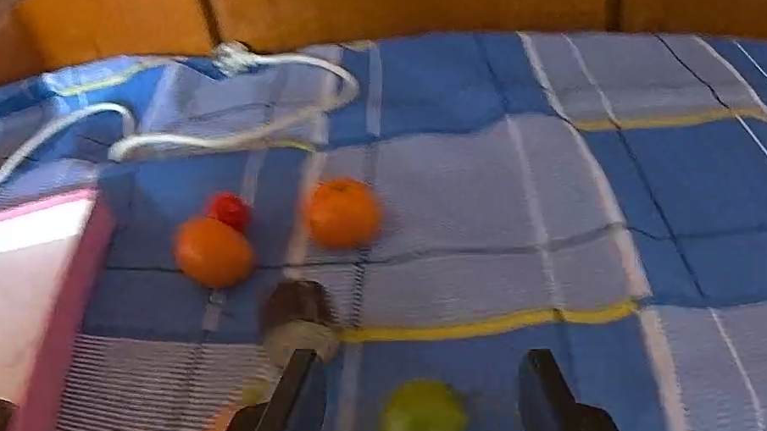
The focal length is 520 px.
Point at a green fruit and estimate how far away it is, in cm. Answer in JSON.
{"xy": [422, 423], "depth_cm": 16.7}
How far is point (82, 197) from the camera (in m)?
0.28
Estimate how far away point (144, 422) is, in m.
0.20
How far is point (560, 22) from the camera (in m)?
0.45
